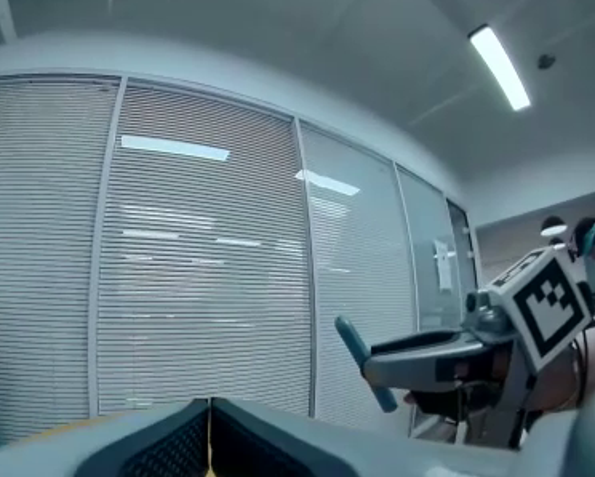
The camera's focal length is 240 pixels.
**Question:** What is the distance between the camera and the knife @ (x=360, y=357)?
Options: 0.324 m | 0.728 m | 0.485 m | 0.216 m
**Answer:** 0.216 m

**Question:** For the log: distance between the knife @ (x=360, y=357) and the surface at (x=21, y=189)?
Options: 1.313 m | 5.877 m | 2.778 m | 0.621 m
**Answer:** 1.313 m

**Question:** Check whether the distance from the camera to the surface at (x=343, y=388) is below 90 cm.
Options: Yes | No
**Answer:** No

